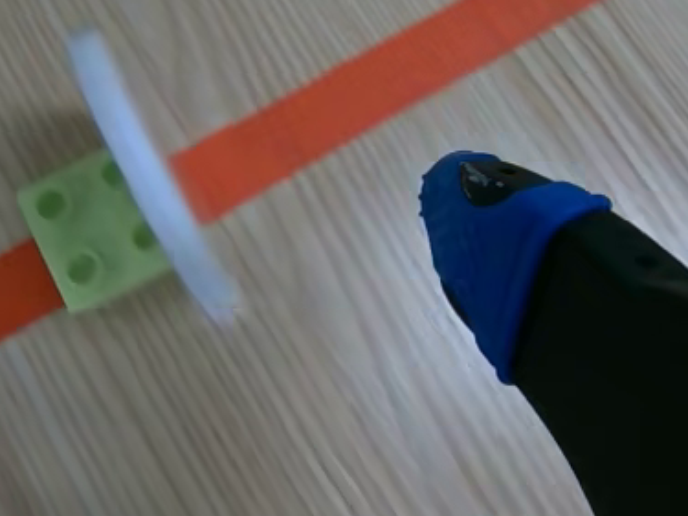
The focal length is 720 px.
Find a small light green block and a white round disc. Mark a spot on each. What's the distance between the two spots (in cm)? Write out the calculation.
Small light green block: at (99, 248), depth ≈ 18.3 cm
White round disc: at (99, 68), depth ≈ 19.9 cm
Gap in the image plane ≈ 4.8 cm
Depth gap = 19.9 - 18.3 = 1.6 cm
Distance = √(gap in the image plane² + depth gap²) = √(4.8² + 1.6²) = 5.1 cm
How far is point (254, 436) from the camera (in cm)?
18.2
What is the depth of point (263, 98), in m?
0.20
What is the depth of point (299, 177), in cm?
19.8
